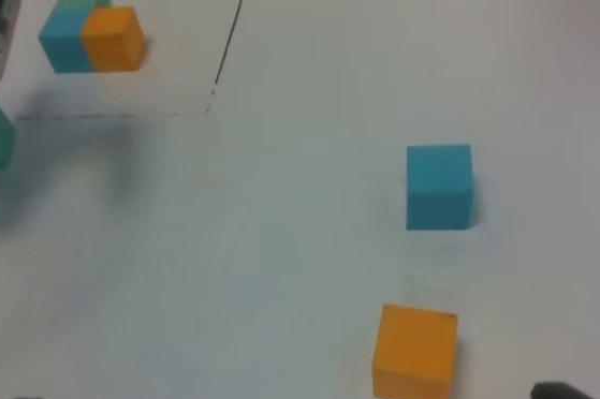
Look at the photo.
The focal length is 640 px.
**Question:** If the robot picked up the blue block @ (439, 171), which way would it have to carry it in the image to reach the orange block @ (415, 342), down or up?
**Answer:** Down

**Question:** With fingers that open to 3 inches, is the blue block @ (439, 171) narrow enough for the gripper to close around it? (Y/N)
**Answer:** Y

